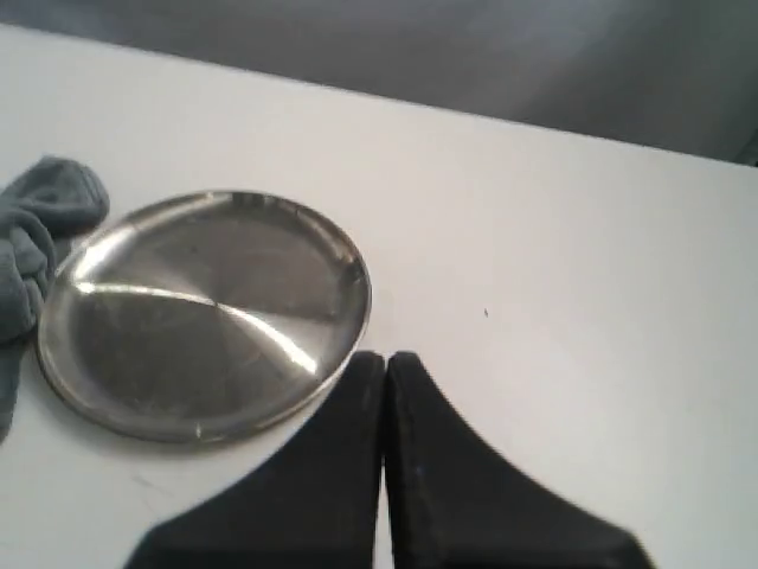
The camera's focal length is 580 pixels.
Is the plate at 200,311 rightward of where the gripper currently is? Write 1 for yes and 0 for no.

0

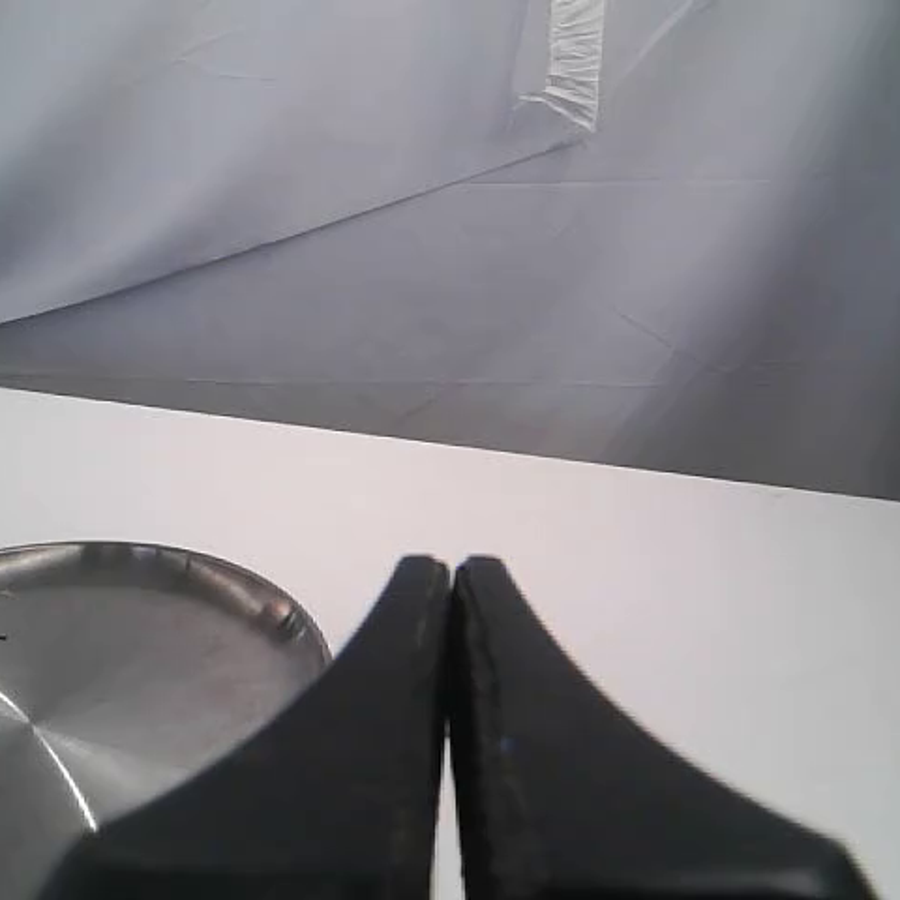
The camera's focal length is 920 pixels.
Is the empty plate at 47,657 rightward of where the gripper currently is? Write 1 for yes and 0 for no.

0

